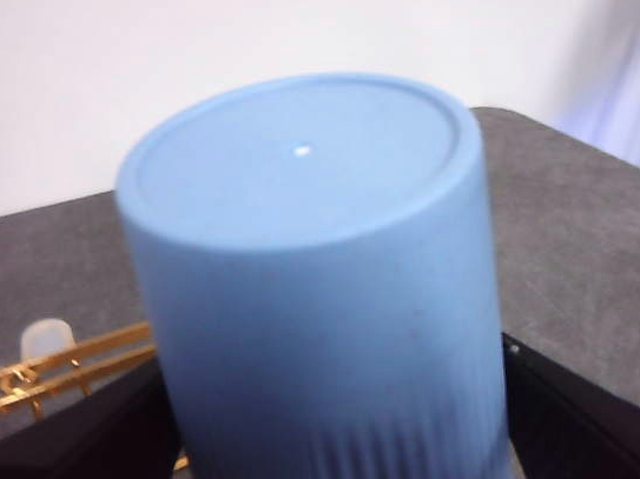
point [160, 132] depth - 93 mm.
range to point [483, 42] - 741 mm.
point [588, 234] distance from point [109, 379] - 504 mm.
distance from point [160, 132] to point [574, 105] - 955 mm.
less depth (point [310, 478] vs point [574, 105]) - Point [310, 478].
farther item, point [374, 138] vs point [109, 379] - Point [109, 379].
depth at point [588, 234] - 547 mm.
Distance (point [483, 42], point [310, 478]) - 763 mm.
